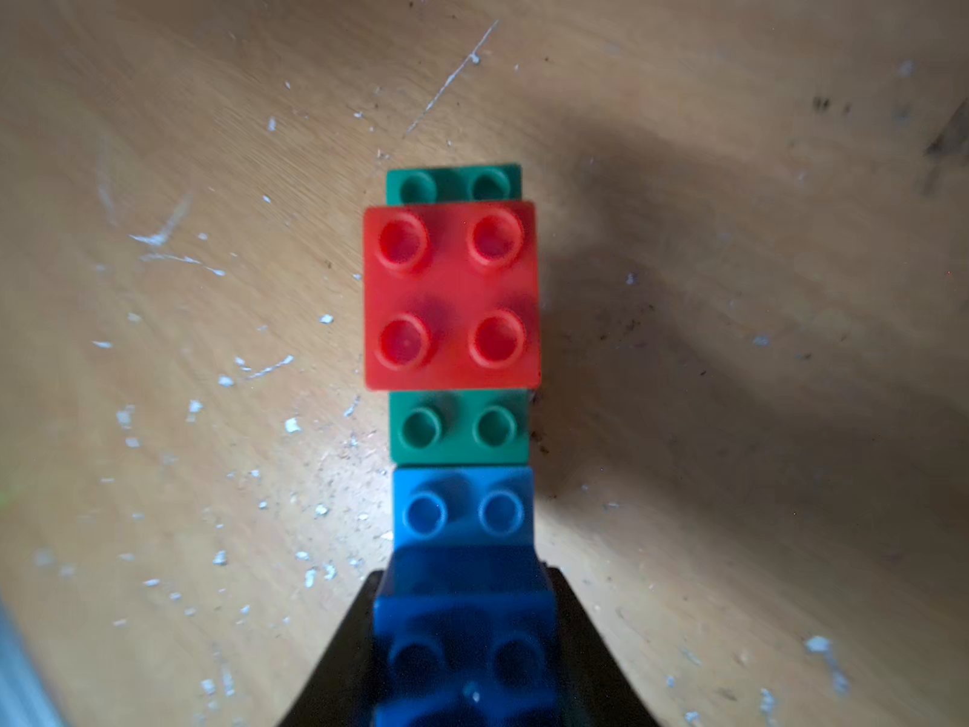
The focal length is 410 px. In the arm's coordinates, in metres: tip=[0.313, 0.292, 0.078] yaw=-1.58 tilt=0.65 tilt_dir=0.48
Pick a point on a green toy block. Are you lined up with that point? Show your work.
Green toy block: at (447, 428)
Going straight down, the gripper lands at: (510, 517)
Error right in the picture ≈ 0.004 m
Error up in the picture ≈ 0.036 m
Picture right, in the arm's axes = (cos(yaw), sin(yaw)) = (cos(-1.58), sin(-1.58)) = (-0.009, -1.000)
Picture up, in the arm's axes = (-sin(yaw), cos(yaw)) = (1.000, -0.009)
Move = error right × picture right + error up × picture up = 0.004 × (-0.009, -1.000) + 0.036 × (1.000, -0.009) = (0.036, -0.004) m
New position = tip + move = (0.313, 0.292) + (0.036, -0.004) = (0.349, 0.288) m
Length of the move = √(0.036² + (-0.004)²) = 0.036 m
Lined up (within 0.02 m)? 0.036 ≥ 0.02, so no
